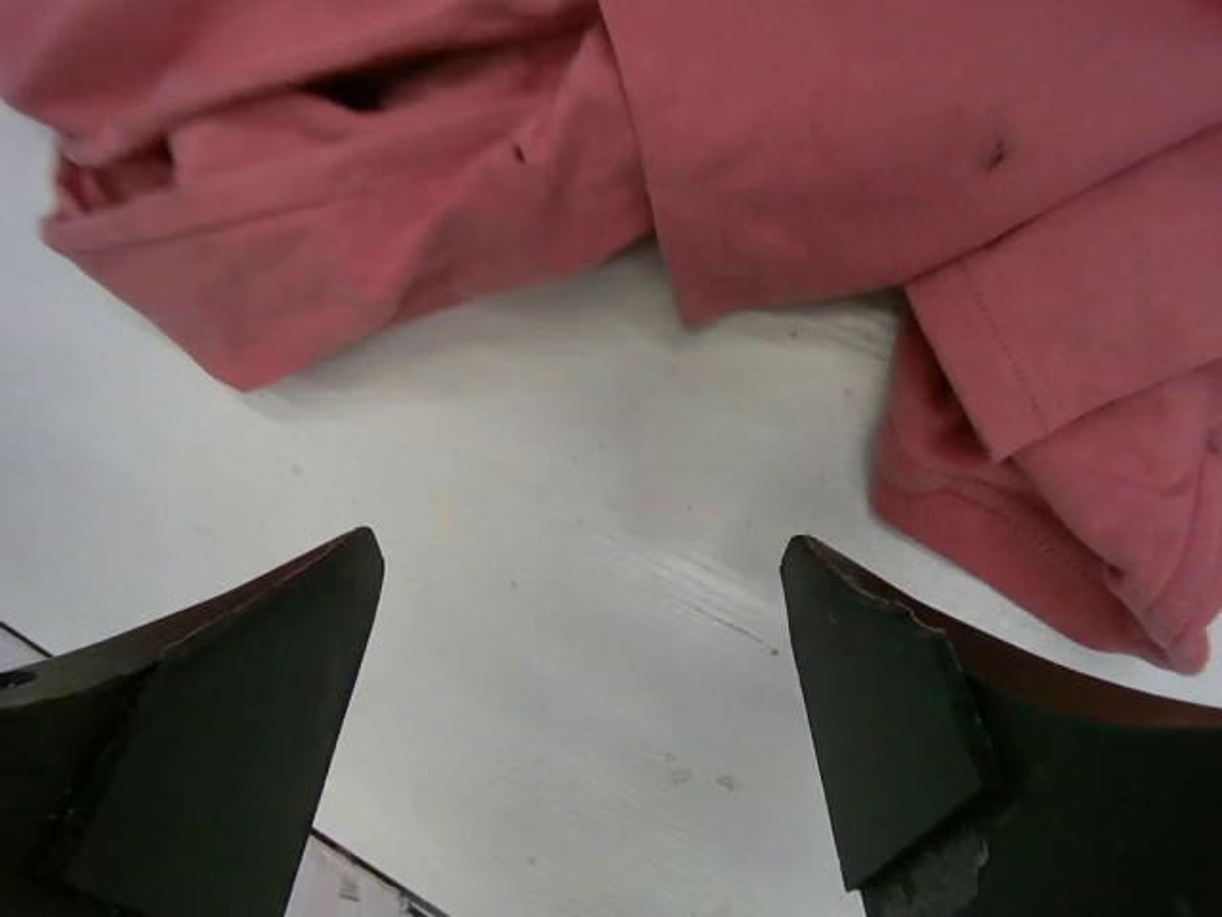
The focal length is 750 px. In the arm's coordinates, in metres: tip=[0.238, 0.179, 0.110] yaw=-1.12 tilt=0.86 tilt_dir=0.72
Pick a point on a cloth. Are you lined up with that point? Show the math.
Cloth: at (294, 176)
Spot straight below the gripper: (679, 504)
Offset right in the image: about -0.086 m
Offset up in the image: about 0.087 m
Image right, in the arm's axes = (cos(yaw), sin(yaw)) = (cos(-1.12), sin(-1.12)) = (0.436, -0.900)
Image up, in the arm's axes = (-sin(yaw), cos(yaw)) = (0.900, 0.436)
Move = offset right * image right + offset up * image up = -0.086 * (0.436, -0.900) + 0.087 * (0.900, 0.436) = (0.041, 0.115) m
Target = tip + move = (0.238, 0.179) + (0.041, 0.115) = (0.279, 0.294) m
Length of the move = sqrt(0.041^2 + 0.115^2) = 0.122 m
Lined up (within 0.02 m)? 0.122 >= 0.02, so no
